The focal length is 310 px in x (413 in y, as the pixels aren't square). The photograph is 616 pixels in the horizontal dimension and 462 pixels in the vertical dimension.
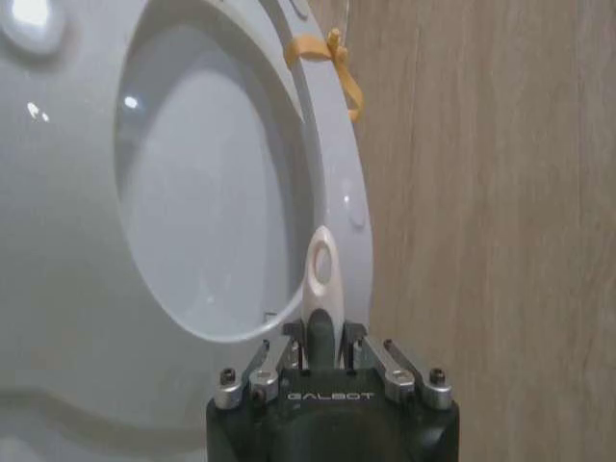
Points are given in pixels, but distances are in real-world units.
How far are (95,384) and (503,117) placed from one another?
696mm

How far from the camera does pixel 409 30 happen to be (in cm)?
80.9

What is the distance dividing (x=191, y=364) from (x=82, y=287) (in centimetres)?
8.8

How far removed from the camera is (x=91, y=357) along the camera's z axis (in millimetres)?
209

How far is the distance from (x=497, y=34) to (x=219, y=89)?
599 mm

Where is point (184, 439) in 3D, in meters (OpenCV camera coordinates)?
(-0.109, 0.131, 0.267)

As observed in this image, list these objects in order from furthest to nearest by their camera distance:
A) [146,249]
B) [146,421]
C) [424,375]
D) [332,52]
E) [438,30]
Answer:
[438,30]
[332,52]
[146,249]
[146,421]
[424,375]

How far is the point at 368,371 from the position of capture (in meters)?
0.146

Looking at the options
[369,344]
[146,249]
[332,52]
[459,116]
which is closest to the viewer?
[369,344]

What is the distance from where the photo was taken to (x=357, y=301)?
0.360 metres

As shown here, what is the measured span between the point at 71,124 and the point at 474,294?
606 mm

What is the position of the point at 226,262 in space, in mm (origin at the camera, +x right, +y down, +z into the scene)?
(-93, 21, 345)

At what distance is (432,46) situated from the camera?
75.0cm

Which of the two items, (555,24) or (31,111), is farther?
(555,24)

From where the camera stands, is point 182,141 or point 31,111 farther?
point 182,141

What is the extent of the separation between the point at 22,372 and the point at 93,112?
12.8 centimetres

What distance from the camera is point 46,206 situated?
0.182 m

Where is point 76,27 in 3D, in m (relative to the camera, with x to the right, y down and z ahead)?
(-0.149, -0.100, 0.198)

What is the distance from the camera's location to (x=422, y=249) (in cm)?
66.4

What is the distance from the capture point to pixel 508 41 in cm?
62.6

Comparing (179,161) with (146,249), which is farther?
(179,161)

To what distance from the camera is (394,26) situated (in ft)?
2.782

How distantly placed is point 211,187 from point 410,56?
2.131ft
